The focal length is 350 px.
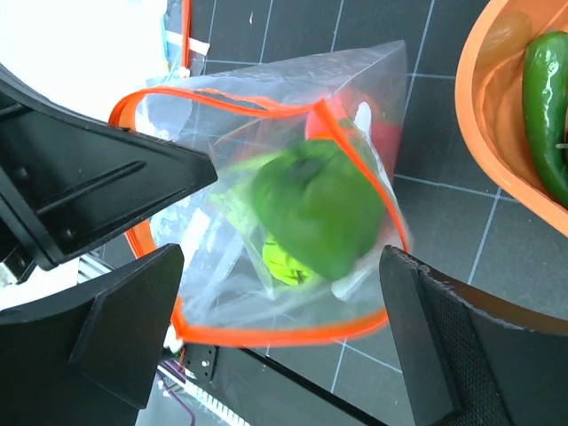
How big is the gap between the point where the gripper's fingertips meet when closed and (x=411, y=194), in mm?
273

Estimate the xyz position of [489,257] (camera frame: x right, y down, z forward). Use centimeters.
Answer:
(20.3, 4.5, 34.4)

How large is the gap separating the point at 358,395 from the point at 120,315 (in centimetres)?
41.0

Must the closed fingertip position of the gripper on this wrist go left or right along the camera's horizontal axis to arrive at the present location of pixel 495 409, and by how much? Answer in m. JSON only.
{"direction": "right", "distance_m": 0.046}

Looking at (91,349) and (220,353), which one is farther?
(220,353)

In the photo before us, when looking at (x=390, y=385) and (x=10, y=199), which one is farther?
(x=390, y=385)

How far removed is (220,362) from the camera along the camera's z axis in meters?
0.541

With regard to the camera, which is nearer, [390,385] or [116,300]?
[116,300]

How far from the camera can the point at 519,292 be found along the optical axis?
1.089 ft

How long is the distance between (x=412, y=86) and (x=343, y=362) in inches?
13.23

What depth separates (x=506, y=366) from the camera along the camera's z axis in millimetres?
64

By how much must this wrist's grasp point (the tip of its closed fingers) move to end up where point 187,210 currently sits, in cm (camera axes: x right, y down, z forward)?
(-5.7, -1.9, 6.3)

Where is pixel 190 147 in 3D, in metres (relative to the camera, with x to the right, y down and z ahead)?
(-0.050, -0.034, 0.184)

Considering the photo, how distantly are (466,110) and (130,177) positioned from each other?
185 mm

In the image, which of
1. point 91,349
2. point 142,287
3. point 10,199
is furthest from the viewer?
point 10,199

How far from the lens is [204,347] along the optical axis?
550 mm

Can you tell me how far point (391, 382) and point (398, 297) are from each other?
0.338m

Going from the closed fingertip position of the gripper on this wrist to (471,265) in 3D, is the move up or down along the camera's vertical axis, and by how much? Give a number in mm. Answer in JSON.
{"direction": "down", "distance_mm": 36}

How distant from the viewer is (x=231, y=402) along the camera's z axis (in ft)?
1.755

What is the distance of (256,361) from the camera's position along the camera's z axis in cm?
50.3

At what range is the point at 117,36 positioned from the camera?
0.622 m

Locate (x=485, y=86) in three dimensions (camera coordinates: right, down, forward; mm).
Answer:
(137, -86, 235)

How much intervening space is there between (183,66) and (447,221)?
0.442 metres

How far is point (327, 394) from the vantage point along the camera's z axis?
451 mm

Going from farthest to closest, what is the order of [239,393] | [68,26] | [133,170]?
[68,26] → [239,393] → [133,170]

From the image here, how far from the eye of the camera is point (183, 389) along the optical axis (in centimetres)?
59.4
